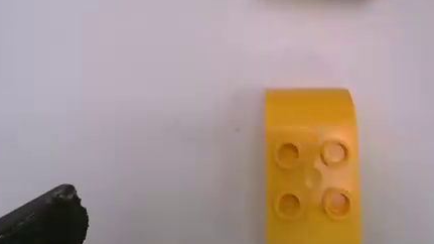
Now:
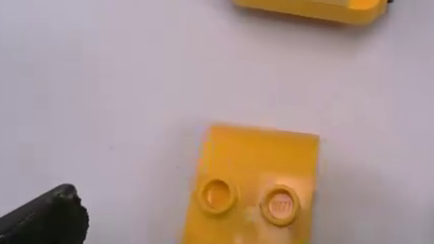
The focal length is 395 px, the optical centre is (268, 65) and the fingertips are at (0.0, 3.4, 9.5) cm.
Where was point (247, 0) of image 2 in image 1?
out of view
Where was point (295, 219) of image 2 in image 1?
[347, 159]
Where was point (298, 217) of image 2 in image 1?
[349, 157]
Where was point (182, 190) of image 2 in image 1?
[243, 147]
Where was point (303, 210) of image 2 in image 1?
[352, 151]
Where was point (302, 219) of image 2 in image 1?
[352, 158]
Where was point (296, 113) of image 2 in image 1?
[324, 71]
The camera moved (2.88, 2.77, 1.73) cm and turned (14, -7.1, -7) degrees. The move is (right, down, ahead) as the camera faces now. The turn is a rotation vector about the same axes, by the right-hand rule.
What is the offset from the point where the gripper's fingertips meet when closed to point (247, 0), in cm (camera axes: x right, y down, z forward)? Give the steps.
In image 1: out of view, so can't triangulate
Depth by eye ≈ 13.3 cm
Right of the camera = (x − centre x) × depth / focal length = (247 − 268) × 13.3 / 395 = -0.7 cm
Down from the camera = (y − centre y) × depth / focal length = (0 − 65) × 13.3 / 395 = -2.2 cm
Offset = (right, down, depth) − fingertips = (-0.7, -2.2, 13.3) − (0.0, 3.4, 9.5) = (-0.7, -5.6, 3.8) cm
Is that point where the fingertips would close? no
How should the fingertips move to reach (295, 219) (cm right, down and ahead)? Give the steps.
In image 1: (347, 159)
Lens distortion: small
Without the rotation = (347, 159) rotated by (-14, 7.1, 7) degrees = (390, 289)
Shift in x = 390 − 295 = 95 px
Pixels from centre = 390 − 268 = 122 px
Depth = (focal length × move right − pixels from centre × move ahead) / shift = (395 × 2.88 − 122 × 1.73) / 95 = (1137.6 − 211.06) / 95 = 926.54 / 95 = 9.8 cm
Right of the camera = (x − centre x) × depth / focal length = (295 − 268) × 9.8 / 395 = 0.7 cm
Down from the camera = (y − centre y) × depth / focal length = (219 − 65) × 9.8 / 395 = 3.8 cm
Offset = (right, down, depth) − fingertips = (0.7, 3.8, 9.8) − (0.0, 3.4, 9.5) = (0.7, 0.4, 0.3) cm
Is that point where the fingertips would close? yes
